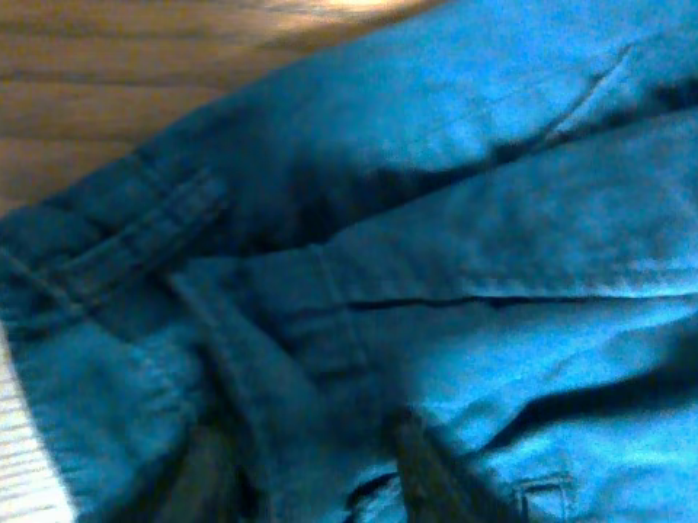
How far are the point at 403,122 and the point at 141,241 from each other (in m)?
0.078

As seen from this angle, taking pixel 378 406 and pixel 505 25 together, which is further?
pixel 505 25

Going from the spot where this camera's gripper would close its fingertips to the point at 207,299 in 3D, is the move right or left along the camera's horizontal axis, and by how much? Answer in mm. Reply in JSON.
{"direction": "left", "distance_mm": 25}

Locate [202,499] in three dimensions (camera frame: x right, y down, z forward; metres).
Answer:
(-0.020, 0.032, 0.063)

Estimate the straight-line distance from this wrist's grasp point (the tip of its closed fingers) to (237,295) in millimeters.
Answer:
36

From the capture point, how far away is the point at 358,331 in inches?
4.46

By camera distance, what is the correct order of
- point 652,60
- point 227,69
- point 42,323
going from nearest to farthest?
1. point 42,323
2. point 227,69
3. point 652,60

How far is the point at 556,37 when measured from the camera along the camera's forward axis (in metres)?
0.149

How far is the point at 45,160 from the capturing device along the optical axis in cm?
11.5

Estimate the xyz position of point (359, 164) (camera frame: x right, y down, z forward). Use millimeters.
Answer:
(3, -27, 132)

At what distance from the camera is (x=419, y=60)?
0.136 meters

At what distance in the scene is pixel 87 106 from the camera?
0.385ft

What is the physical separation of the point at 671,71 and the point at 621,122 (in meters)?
0.027

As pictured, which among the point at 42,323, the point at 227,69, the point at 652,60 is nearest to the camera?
the point at 42,323

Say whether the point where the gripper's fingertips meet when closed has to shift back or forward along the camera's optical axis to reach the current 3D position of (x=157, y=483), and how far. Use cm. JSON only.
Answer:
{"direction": "back", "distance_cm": 3.2}

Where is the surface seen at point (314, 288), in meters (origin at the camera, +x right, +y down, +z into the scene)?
(-0.008, 0.006, 0.113)

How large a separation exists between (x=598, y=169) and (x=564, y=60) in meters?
0.037

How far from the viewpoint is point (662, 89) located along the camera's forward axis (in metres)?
0.161

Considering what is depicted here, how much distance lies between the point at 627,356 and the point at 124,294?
145 millimetres

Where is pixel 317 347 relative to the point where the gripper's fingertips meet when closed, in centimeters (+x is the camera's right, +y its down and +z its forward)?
(0.0, -1.4, 1.6)

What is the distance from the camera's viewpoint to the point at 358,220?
130 mm

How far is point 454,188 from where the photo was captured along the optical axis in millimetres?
137

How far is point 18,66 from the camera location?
0.363ft

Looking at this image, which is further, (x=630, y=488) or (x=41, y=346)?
(x=630, y=488)

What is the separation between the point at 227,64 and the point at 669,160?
0.433ft

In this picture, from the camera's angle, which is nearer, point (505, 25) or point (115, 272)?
point (115, 272)

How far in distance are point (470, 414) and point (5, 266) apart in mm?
121
